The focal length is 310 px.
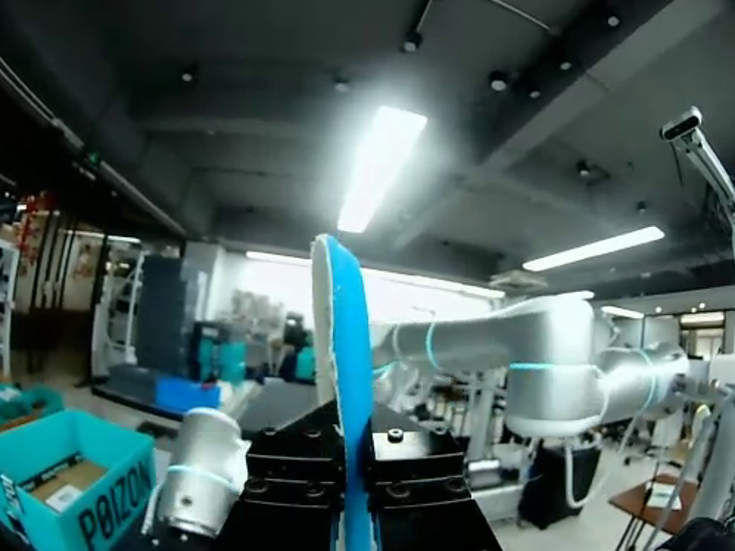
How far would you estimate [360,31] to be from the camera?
1.719m

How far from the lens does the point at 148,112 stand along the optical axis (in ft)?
7.653

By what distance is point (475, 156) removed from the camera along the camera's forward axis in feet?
8.803

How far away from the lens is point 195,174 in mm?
3870

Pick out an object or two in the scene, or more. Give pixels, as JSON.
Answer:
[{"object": "insole", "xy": [345, 373]}]

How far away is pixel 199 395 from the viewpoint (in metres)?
1.267

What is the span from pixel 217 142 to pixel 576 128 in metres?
3.773

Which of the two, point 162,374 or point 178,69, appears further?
point 178,69

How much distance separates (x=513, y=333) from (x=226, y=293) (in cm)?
555.8

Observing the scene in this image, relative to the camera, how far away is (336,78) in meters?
2.238

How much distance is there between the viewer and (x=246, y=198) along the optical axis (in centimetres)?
449.2

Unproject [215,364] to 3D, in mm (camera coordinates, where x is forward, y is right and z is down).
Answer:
(1803, -990, 576)

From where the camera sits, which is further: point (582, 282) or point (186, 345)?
point (582, 282)

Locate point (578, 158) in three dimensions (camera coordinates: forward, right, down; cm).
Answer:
(251.7, 218.1, -123.5)

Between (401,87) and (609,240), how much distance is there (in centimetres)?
257.3

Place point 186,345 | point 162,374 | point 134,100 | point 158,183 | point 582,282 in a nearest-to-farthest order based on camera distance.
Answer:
point 162,374 < point 186,345 < point 134,100 < point 158,183 < point 582,282

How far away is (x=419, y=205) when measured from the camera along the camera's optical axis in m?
3.909

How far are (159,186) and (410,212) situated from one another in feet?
11.122
